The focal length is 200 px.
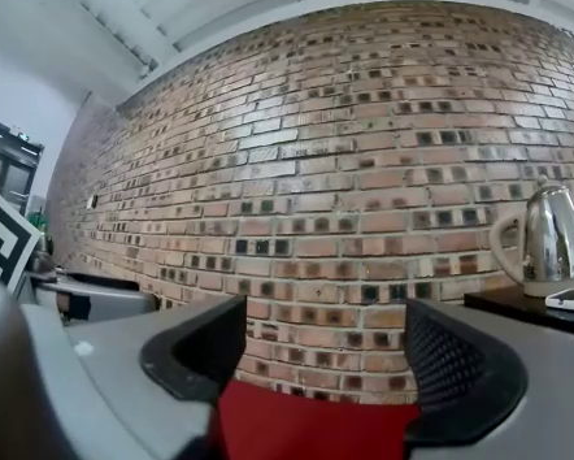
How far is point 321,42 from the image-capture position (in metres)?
0.64

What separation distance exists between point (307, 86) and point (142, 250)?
99.9 cm

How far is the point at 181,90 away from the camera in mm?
1004

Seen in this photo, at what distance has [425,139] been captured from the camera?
0.43 metres

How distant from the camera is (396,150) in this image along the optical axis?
0.46 meters

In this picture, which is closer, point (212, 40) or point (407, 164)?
point (407, 164)

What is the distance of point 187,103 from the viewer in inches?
36.36

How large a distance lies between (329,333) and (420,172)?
1.607 feet

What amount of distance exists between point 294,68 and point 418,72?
1.653ft

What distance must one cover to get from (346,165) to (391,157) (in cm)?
13.2

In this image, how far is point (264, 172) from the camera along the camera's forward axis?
0.62 metres

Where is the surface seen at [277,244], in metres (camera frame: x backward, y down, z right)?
(-0.565, 0.043, -0.028)

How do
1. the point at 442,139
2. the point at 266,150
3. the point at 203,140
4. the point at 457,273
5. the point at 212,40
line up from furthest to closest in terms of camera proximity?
the point at 212,40 → the point at 203,140 → the point at 266,150 → the point at 442,139 → the point at 457,273

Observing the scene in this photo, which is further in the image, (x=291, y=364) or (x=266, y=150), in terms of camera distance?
(x=266, y=150)

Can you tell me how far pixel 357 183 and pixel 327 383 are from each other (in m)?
0.55

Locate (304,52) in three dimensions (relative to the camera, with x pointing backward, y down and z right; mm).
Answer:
(-667, -785, 48)

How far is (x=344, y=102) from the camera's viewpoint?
0.55m

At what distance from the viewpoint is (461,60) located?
1.268ft

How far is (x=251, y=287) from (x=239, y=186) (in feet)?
1.08

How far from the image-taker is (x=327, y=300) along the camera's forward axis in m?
0.49

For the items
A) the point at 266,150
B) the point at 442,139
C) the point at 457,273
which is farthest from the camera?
the point at 266,150

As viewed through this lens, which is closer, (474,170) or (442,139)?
(474,170)

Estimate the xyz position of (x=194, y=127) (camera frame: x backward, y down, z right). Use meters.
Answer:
(-0.837, -0.470, -0.458)
